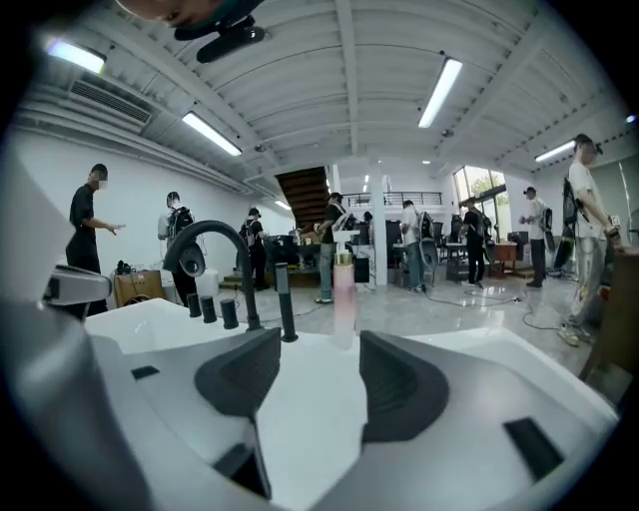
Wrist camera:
(1) Which is further into the scene, the spot at (319, 167) or the spot at (405, 148)?
Solution: The spot at (319, 167)
(2) Determine the distance from the spot at (319, 167) to the spot at (308, 198). I need it in cm.
Solution: 101 centimeters
(3) Determine whether the spot at (227, 157) is positioned at a distance of less than 100 centimeters from the camera. Yes or no?
Solution: No
(4) checking depth order, the spot at (320, 162) or the spot at (310, 257) nearer the camera?
Solution: The spot at (320, 162)
(5) Any idea how far the spot at (320, 162) is from the spot at (405, 148)? I need it in cm.
Solution: 188 centimeters
